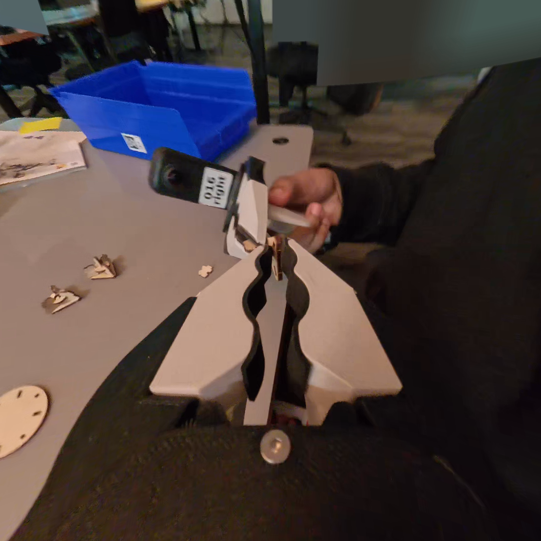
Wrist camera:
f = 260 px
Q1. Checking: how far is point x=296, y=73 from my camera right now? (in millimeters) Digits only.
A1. 1598

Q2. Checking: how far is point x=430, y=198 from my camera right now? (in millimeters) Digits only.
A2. 266

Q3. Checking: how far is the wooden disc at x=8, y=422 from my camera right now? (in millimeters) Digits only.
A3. 213

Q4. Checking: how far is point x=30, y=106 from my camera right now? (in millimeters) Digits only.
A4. 2568

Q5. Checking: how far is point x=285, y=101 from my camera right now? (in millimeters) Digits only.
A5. 2118

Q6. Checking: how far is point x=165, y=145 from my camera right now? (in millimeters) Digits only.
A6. 441

